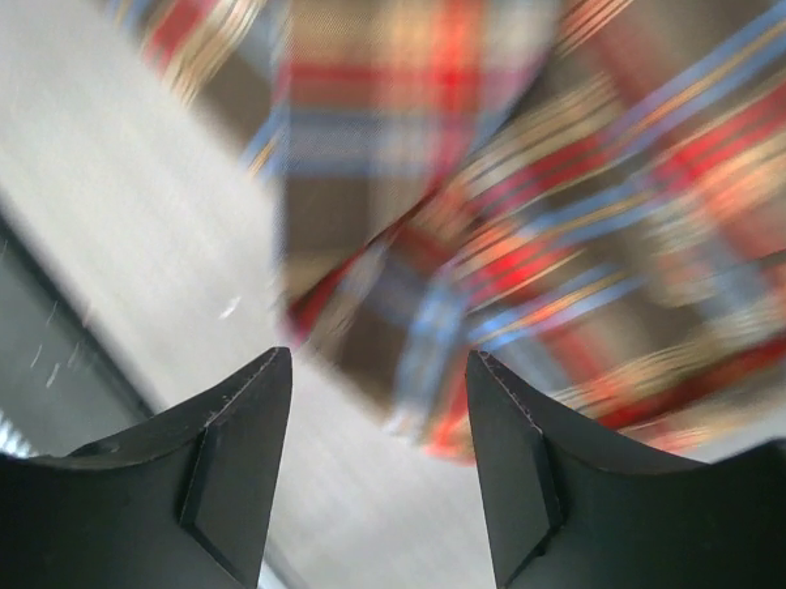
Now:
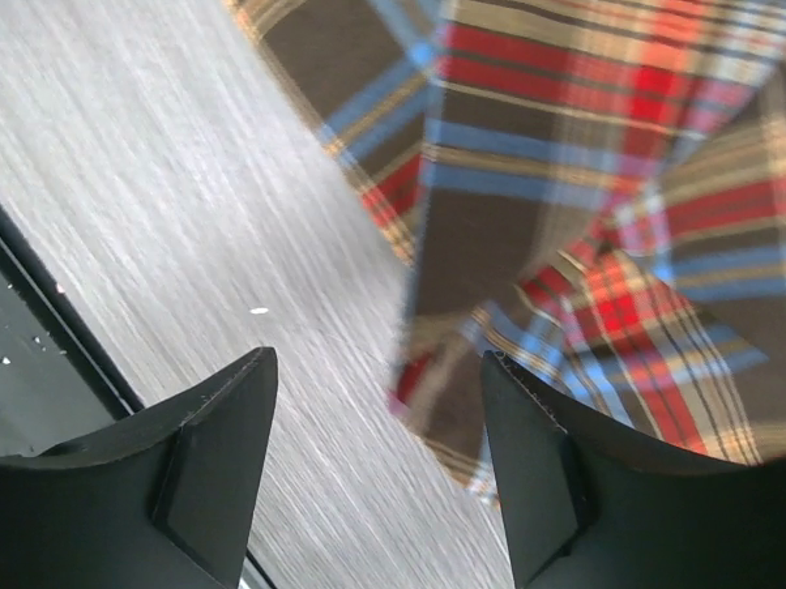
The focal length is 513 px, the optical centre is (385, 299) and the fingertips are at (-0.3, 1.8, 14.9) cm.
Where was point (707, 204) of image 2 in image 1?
[541, 166]
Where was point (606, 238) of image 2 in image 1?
[469, 206]
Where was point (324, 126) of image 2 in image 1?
[242, 154]
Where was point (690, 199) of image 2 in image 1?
[526, 163]
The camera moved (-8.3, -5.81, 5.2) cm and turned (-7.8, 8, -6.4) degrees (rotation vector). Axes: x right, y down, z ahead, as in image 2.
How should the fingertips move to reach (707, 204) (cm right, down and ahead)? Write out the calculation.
Match in image 1: (541, 166)
Lens distortion: small
Without the rotation = (541, 166) rotated by (7.8, -8, 6.4) degrees = (488, 109)
Shift in x = 488 - 707 = -219 px
Pixels from centre = 488 - 385 = 103 px
Depth = (focal length * move right - pixels from centre * move ahead) / shift = (513 * (-8.3) - 103 * 5.2) / (-219) = (-4257.9 - 535.6) / (-219) = -4793.5 / (-219) = 21.9 cm
Right of the camera ~ 13.9 cm
Down from the camera ~ -4.1 cm
Offset = (right, down, depth) - fingertips = (13.9, -4.1, 21.9) - (-0.3, 1.8, 14.9) = (14.2, -5.9, 7.0) cm
Between the fingers? no
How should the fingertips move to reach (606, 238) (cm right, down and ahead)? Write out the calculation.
Match in image 1: (469, 206)
Lens distortion: small
Without the rotation = (469, 206) rotated by (7.8, -8, 6.4) degrees = (412, 140)
Shift in x = 412 - 606 = -194 px
Pixels from centre = 412 - 385 = 27 px
Depth = (focal length * move right - pixels from centre * move ahead) / shift = (513 * (-8.3) - 27 * 5.2) / (-194) = (-4257.9 - 140.4) / (-194) = -4398.3 / (-194) = 22.7 cm
Right of the camera = (x - centre x) * depth / focal length = (606 - 385) * 22.7 / 513 = 9.8 cm
Down from the camera = (y - centre y) * depth / focal length = (238 - 299) * 22.7 / 513 = -2.7 cm
Offset = (right, down, depth) - fingertips = (9.8, -2.7, 22.7) - (-0.3, 1.8, 14.9) = (10.1, -4.5, 7.8) cm
Between the fingers? no
